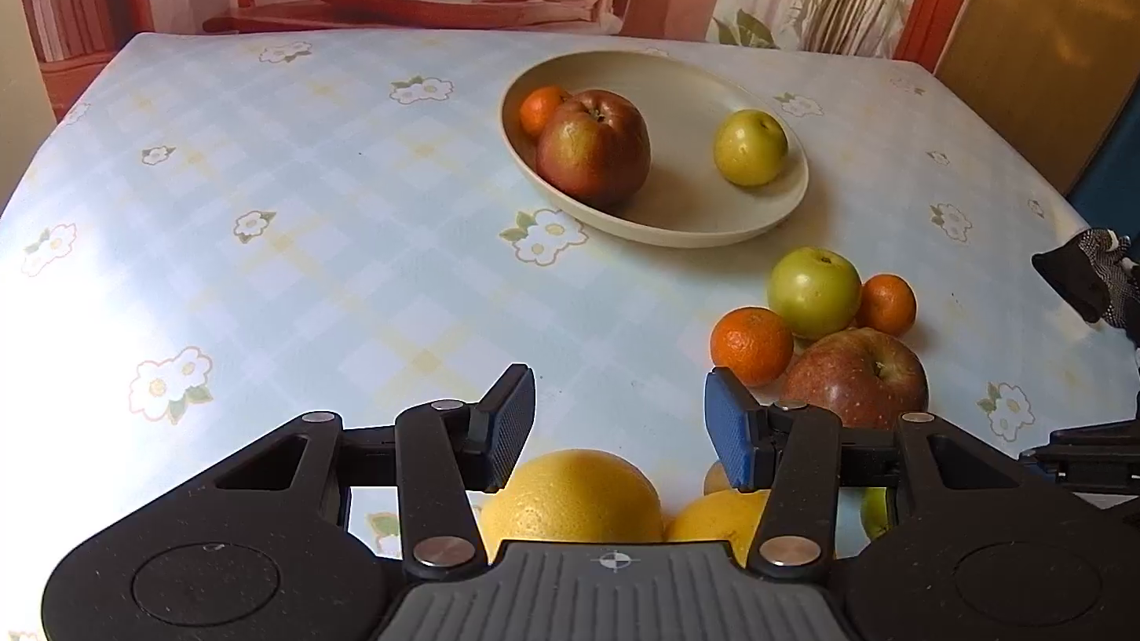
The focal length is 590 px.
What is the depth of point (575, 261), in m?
0.301
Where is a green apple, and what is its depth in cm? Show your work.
Position in the image: (752, 146)
Edges: (738, 185), (762, 111)
Apparent size = sqrt((762 - 738)^2 + (185 - 111)^2) = 78 px
Actual size ≈ 4.8 cm
Depth = focal length * actual size / apparent size = 590 * 4.8 / 78 = 36.3 cm
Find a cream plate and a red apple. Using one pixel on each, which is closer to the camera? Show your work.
Cream plate: at (687, 206), depth ≈ 34.3 cm
Red apple: at (595, 142), depth ≈ 28.6 cm
Comparison: 28.6 < 34.3
Closer: red apple
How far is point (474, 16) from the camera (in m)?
0.569
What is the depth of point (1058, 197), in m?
0.482
